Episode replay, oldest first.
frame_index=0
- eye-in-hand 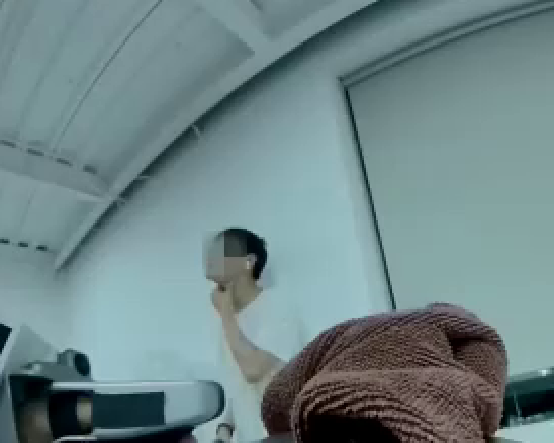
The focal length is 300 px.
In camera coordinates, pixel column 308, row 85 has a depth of 1.563 meters.
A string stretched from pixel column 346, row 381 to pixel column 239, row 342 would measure 1.018 meters.
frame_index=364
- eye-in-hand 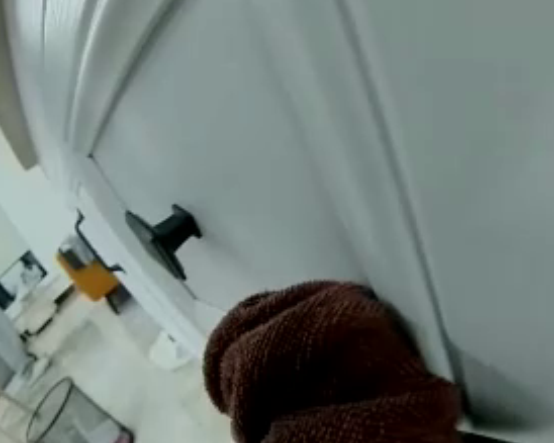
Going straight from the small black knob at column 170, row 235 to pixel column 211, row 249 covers 0.018 meters.
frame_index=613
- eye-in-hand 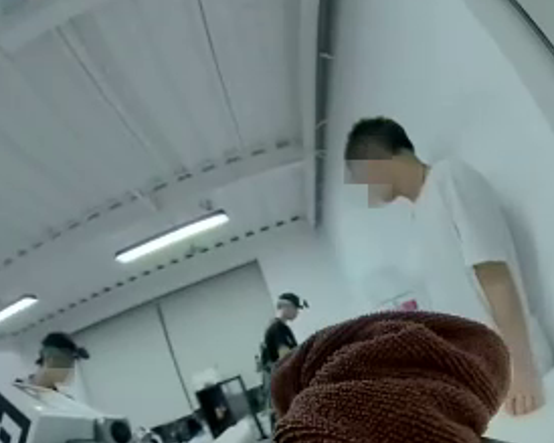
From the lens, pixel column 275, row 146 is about 2.805 meters away.
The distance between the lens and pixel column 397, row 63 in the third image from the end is 1.446 meters.
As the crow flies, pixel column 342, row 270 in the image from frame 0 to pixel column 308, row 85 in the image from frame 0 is 0.989 meters.
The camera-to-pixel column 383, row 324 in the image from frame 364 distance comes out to 0.075 meters.
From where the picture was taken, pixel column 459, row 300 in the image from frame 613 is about 0.702 meters away.
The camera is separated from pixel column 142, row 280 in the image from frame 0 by 2.100 meters.
